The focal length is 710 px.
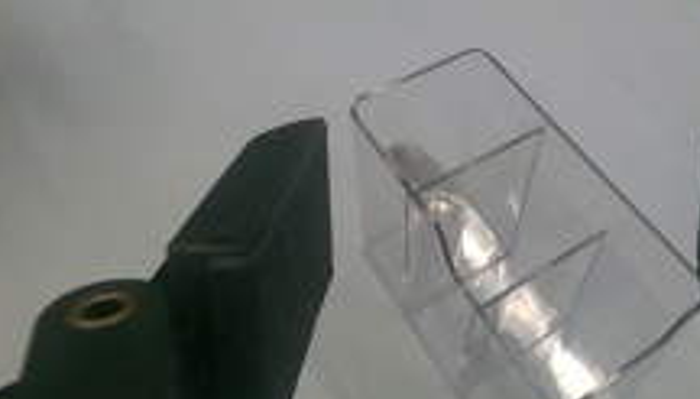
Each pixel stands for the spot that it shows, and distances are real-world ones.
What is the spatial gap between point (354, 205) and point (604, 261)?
0.14 meters

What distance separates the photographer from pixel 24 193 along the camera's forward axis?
36.7 centimetres

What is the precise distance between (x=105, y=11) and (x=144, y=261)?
180mm

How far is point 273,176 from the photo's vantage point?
8.4 cm

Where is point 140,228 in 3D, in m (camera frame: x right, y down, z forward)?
(-0.098, 0.013, 0.353)

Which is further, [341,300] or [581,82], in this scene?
[581,82]

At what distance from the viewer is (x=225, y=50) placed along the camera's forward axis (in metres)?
0.42

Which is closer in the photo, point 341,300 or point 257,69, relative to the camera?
point 341,300

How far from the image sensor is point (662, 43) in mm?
412

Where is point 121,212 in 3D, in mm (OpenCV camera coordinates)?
(-108, 5, 358)

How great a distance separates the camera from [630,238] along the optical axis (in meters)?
0.23

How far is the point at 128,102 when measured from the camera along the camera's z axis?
0.40 meters

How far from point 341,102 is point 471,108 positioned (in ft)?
0.39

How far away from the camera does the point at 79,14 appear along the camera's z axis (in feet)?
1.44

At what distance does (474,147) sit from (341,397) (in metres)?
0.12

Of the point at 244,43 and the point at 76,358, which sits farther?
the point at 244,43

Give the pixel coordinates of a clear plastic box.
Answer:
(516, 287)

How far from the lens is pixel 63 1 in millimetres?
445
